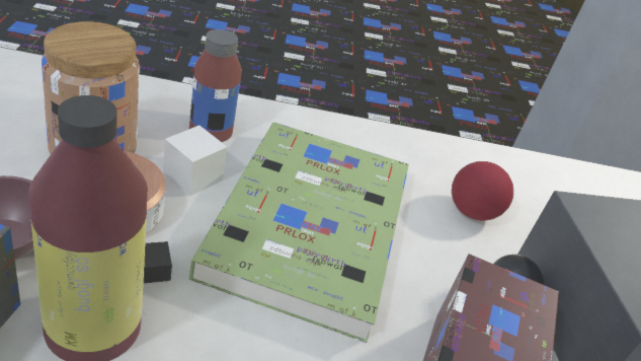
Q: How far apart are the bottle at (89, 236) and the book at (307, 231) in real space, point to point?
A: 0.216 m
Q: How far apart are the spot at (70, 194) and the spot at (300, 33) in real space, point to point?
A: 2.430 m
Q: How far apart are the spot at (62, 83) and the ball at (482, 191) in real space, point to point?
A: 0.375 m
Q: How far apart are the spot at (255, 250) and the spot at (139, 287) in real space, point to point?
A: 0.113 m
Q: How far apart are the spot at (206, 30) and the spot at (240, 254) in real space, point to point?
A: 2.183 m
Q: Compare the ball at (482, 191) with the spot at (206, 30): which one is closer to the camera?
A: The ball at (482, 191)
